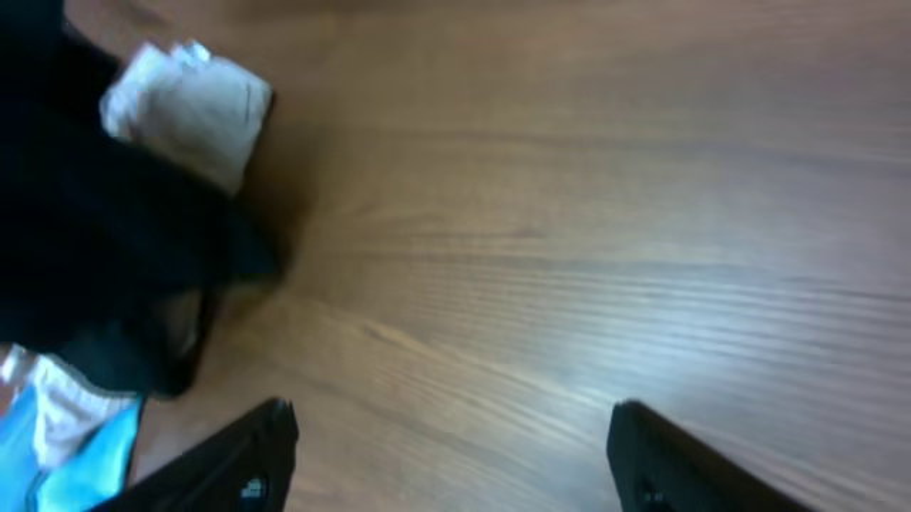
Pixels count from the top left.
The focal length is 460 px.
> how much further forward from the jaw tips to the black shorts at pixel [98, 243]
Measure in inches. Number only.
11.2
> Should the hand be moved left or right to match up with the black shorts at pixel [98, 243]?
left
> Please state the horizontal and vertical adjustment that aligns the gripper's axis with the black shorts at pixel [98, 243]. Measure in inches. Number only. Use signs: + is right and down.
[-11.9, 3.3]
